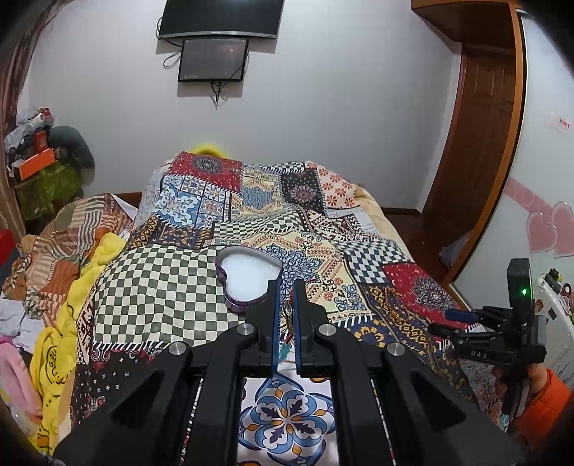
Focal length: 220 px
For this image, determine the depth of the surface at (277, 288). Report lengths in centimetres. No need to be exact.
Its depth is about 11 centimetres.
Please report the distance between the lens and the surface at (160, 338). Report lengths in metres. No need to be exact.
Roughly 0.21 metres from the viewpoint.
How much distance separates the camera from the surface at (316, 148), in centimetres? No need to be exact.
It's 151 centimetres away.
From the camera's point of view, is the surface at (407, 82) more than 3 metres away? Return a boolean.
False
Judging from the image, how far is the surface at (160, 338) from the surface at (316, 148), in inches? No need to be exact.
Just about 60 inches.
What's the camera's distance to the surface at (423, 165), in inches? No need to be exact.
Depth: 72 inches.
